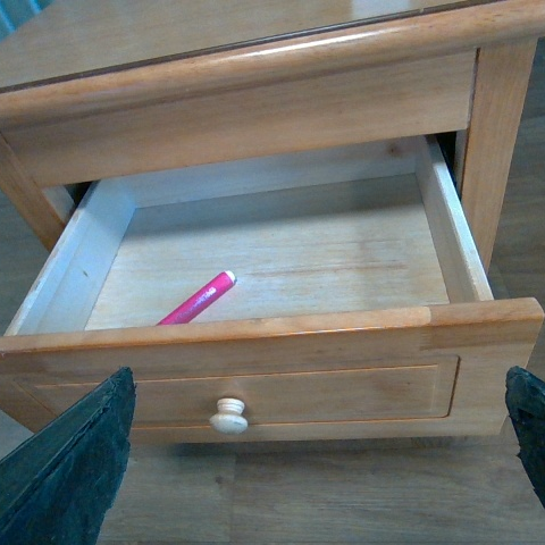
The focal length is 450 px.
Projected onto the approach axis, the distance from the fingertips to the pink marker at (198, 299) comes to 27.2 cm.
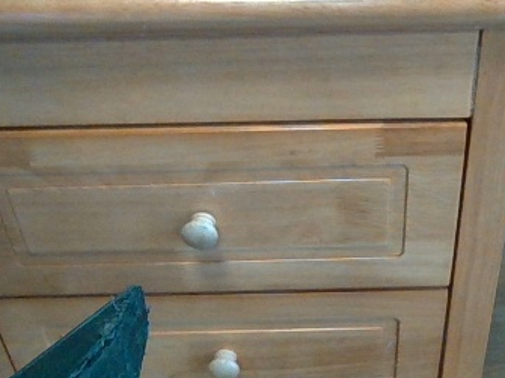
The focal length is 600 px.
Projected onto the approach axis, the distance from the fingertips to the round knob at (201, 234) comes to 26.1 cm.
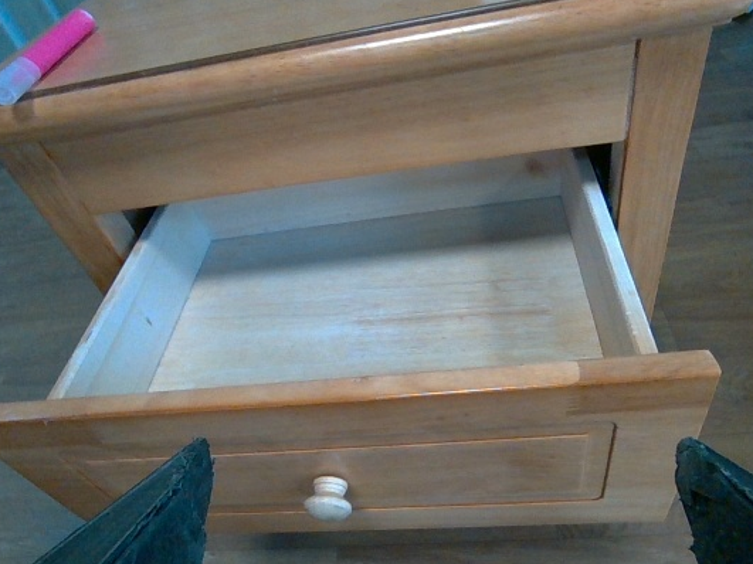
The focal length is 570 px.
Projected onto the approach axis, the distance from the fingertips to the pink marker at (43, 55) comes to 32.9 cm.
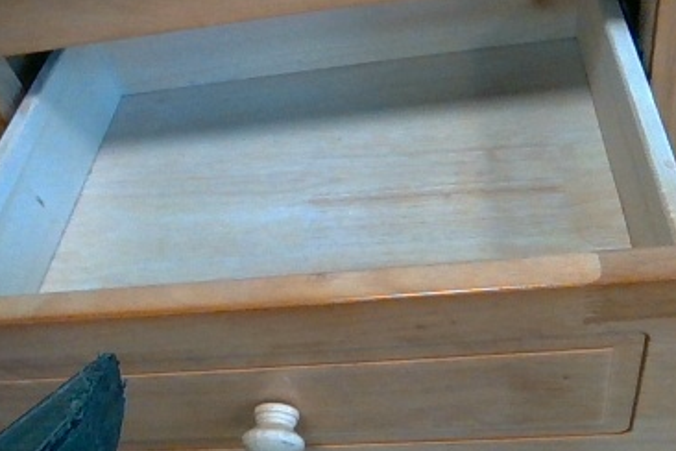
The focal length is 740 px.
Projected onto the approach axis, the distance from the fingertips to the drawer at (313, 311) comes to 12.7 cm.
